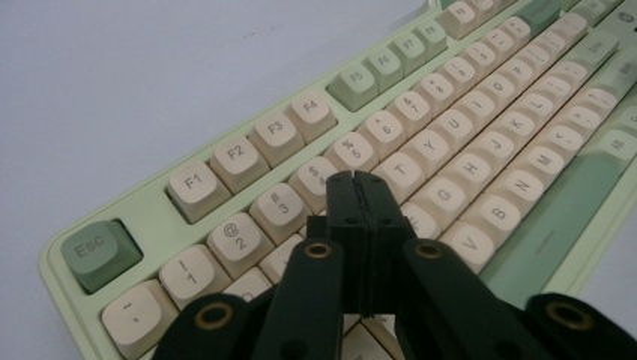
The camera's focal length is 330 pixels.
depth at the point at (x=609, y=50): 18.1 centimeters
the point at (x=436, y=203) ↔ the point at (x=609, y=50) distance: 15.3 centimeters
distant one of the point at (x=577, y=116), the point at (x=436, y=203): the point at (x=577, y=116)
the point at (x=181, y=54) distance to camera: 21.5 centimeters
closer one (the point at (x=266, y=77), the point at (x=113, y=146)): the point at (x=113, y=146)
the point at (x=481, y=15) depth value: 18.9 centimeters
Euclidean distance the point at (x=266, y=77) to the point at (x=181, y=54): 6.2 centimeters
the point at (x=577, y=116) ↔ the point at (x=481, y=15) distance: 7.9 centimeters
